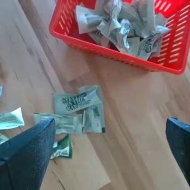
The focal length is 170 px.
- What lateral and vertical jog brings the TCP onto the line toward the bin located at [173, 50]?
- 3.3 inches to the right / 1.3 inches up
- Determine the axial distance between the fingertips and the bin located at [173, 50].
- 4.8 inches
